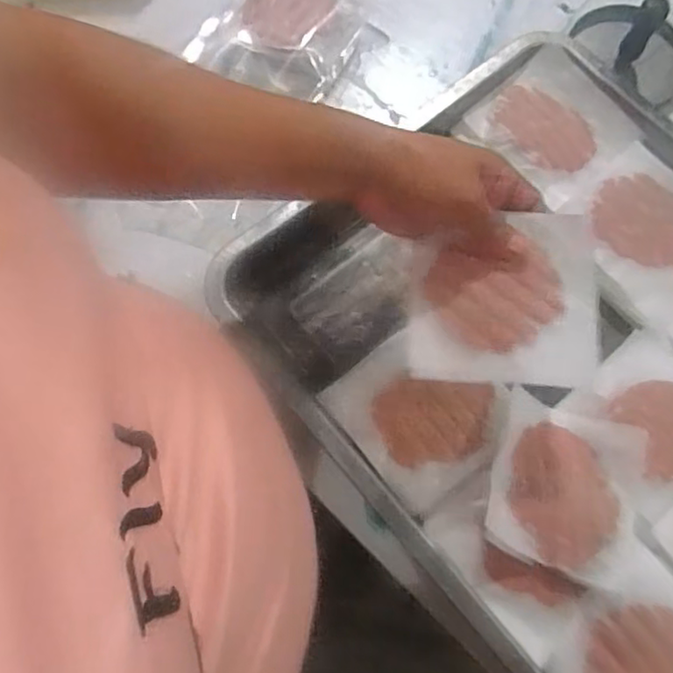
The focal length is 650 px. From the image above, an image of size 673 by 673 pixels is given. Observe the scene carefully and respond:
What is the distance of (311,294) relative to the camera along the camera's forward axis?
0.518 meters

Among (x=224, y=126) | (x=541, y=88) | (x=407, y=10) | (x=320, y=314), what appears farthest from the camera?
(x=407, y=10)

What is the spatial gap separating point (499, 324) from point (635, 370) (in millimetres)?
149

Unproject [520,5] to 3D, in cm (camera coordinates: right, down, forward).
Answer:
(17.9, -32.0, 62.9)

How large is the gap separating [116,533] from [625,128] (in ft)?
1.777

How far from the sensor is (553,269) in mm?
409

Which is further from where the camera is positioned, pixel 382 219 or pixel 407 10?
pixel 407 10

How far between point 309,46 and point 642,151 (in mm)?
298

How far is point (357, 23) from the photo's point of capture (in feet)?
1.914

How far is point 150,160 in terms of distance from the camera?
1.172ft

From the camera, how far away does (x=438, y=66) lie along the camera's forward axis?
60.3cm

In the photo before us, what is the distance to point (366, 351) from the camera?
0.502 meters

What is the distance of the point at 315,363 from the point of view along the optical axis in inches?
19.49

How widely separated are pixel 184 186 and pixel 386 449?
0.224m

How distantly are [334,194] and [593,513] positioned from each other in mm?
276

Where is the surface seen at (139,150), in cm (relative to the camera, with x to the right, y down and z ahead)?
(-10.6, -10.1, 35.1)

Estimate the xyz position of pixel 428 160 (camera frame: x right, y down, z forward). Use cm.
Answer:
(5.3, -10.2, 37.8)

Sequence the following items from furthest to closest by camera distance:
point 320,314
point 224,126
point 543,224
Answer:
point 320,314 → point 543,224 → point 224,126

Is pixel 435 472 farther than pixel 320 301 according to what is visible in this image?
No

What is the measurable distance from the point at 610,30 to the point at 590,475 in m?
0.428

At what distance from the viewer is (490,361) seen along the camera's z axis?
39.9 centimetres

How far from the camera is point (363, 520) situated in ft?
1.546

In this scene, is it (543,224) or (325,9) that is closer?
(543,224)
